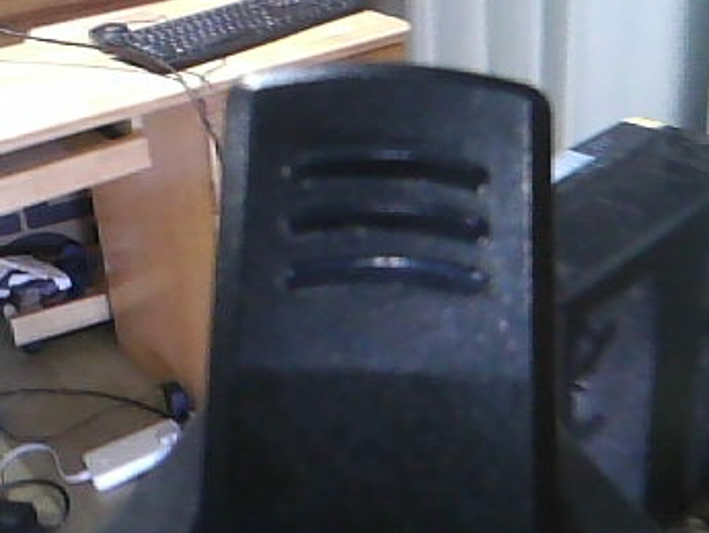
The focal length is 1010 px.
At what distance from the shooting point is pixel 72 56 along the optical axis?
5.137 ft

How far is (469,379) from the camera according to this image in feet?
0.321

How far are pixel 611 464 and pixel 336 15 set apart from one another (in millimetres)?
845

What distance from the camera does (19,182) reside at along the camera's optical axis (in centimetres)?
131.4

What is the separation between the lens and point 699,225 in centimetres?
134.5

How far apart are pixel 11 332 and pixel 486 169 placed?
219.6 centimetres

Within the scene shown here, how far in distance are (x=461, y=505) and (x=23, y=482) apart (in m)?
1.876

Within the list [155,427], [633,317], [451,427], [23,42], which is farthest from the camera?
[155,427]

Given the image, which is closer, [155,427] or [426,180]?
[426,180]

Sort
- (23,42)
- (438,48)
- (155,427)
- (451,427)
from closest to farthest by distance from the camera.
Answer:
(451,427)
(23,42)
(155,427)
(438,48)

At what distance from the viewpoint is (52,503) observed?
1780 millimetres

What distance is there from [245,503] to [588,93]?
1.876m

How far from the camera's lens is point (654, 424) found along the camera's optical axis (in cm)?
141.5

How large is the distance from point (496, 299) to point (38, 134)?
4.214ft

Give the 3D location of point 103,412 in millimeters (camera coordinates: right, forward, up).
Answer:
(-488, 1995, -283)

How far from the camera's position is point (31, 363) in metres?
2.171

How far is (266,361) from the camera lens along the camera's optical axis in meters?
0.098

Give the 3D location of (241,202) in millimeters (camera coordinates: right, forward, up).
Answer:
(-12, 106, 7)

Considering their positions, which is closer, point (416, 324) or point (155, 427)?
point (416, 324)

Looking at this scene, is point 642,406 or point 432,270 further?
point 642,406

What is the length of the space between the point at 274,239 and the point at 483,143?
2.5cm

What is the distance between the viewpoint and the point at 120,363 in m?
2.141

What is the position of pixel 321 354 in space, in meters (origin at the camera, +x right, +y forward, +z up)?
(-0.003, 0.099, -0.009)
